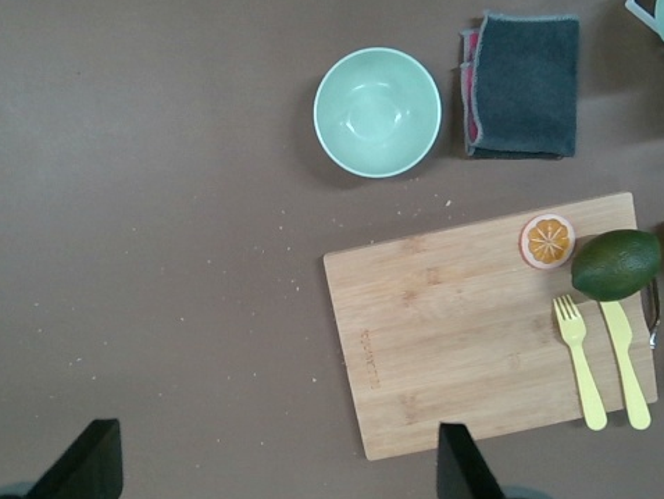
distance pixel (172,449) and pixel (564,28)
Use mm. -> roughly 615 mm
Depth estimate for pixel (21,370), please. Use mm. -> Roughly 593 mm from the viewpoint.
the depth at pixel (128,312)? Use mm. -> About 586 mm from the camera.
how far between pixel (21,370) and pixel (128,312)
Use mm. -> 142 mm
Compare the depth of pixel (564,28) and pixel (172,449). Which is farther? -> Pixel (172,449) is the more distant one.
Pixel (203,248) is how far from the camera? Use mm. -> It's 576 mm away.
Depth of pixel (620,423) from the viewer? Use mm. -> 613 mm, roughly.
